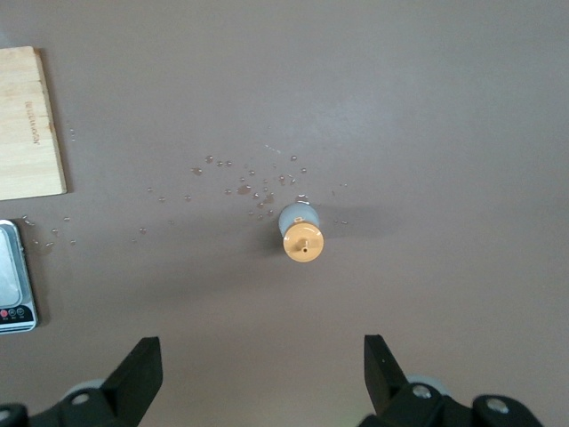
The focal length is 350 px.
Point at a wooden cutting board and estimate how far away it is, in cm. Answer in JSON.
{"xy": [30, 162], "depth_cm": 57.5}
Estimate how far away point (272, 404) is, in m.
0.67
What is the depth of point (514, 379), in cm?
66.4
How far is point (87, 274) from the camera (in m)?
0.62
